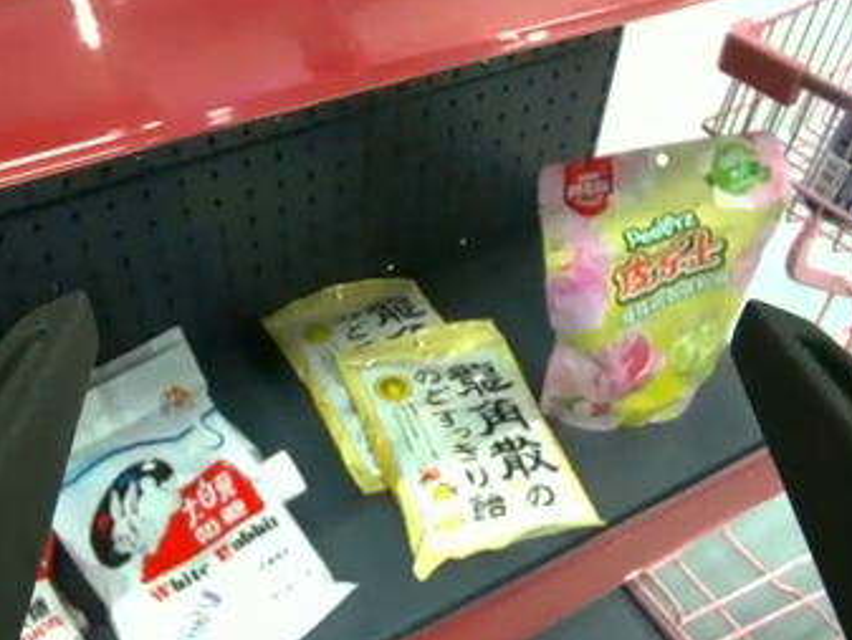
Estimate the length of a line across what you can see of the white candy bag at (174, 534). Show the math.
Actual size ≈ 14.5 cm
Endpoints: (87, 579), (297, 473)
Apparent size = sqrt((297 - 87)^2 + (579 - 473)^2) = 235 px
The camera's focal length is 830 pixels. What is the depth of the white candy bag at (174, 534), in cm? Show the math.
Depth = focal length * actual size / apparent size = 830 * 14.5 / 235 = 51.2 cm
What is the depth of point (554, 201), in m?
0.517
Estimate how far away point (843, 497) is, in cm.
10.3
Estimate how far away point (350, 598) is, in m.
0.517
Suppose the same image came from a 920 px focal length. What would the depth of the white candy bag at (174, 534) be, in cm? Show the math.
Depth = focal length * actual size / apparent size = 920 * 14.5 / 235 = 56.8 cm
